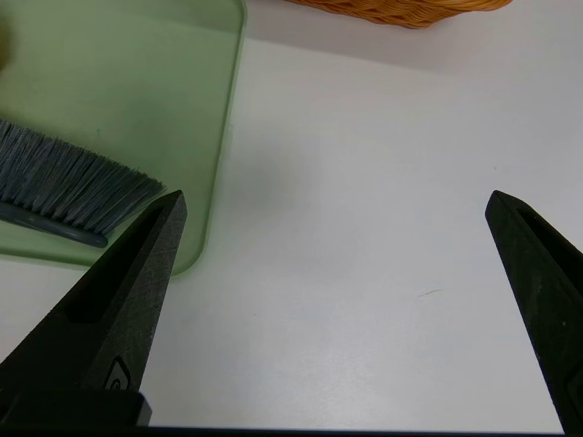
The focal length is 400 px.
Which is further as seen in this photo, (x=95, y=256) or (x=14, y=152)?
(x=95, y=256)

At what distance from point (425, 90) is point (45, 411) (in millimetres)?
384

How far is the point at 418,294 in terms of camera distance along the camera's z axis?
344mm

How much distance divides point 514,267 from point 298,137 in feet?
0.892

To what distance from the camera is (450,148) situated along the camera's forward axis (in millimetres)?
365

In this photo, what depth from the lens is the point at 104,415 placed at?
0.178 feet

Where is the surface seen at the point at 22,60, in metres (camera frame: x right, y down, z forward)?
(-0.230, -0.135, 0.341)

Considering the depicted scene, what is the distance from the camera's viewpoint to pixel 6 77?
33.8cm

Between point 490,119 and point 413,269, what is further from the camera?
point 490,119

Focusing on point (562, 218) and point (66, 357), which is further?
point (562, 218)

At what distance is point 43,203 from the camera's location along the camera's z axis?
0.285 metres

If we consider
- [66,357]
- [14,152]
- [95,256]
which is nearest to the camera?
[66,357]

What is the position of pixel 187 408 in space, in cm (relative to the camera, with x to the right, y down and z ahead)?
(-8.3, 15.4, 31.7)

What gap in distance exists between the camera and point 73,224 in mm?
287

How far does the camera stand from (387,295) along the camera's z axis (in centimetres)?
34.2

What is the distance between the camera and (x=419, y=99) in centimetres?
36.9

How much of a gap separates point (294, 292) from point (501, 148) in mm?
239

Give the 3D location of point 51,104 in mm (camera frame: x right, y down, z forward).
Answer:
(-204, -97, 338)

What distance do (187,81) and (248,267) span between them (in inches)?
6.79

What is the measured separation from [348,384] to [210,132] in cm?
24.7

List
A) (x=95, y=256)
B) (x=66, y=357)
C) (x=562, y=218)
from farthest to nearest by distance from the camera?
(x=562, y=218)
(x=95, y=256)
(x=66, y=357)

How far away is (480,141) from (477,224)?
0.079 metres

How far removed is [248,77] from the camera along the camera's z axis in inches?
14.07
